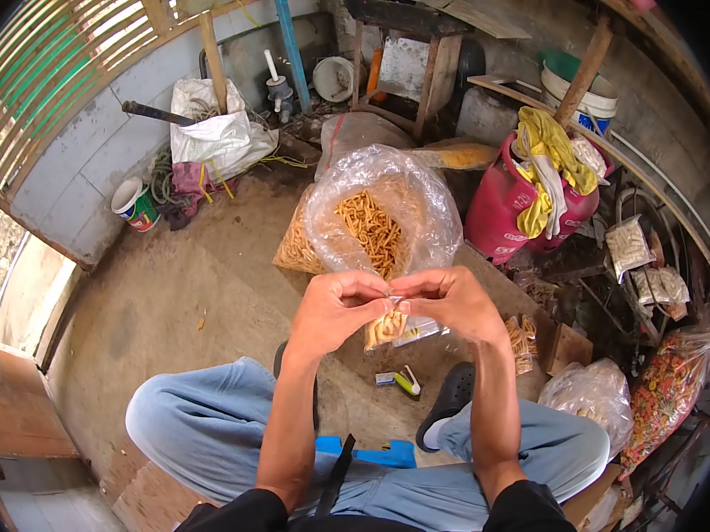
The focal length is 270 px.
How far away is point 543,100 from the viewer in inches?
25.14

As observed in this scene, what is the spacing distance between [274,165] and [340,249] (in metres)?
0.64

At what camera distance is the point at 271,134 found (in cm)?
107.5

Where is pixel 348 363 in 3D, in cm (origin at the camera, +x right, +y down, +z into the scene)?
(-1.5, 27.4, 73.4)

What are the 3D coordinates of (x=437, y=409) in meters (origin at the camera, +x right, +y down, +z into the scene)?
(0.227, 0.381, 0.635)

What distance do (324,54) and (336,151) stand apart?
1.00 metres

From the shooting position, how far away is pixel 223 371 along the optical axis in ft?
1.39

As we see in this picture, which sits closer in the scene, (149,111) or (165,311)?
(149,111)

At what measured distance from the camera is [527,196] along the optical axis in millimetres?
511

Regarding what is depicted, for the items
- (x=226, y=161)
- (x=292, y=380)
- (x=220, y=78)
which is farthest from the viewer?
(x=226, y=161)

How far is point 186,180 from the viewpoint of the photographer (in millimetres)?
848

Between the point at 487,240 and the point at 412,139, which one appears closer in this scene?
the point at 487,240

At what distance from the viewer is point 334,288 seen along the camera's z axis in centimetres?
29.9

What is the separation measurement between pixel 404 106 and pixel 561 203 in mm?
1155

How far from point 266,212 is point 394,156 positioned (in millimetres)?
541

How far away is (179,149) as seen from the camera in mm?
820

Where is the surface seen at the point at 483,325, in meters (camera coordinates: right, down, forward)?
(0.141, 0.063, 0.269)

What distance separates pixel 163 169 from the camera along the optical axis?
835mm

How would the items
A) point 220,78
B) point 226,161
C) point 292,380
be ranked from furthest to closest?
1. point 226,161
2. point 220,78
3. point 292,380

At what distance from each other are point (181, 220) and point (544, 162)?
3.923 ft

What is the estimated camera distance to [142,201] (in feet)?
2.71

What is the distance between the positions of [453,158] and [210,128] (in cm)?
78.0
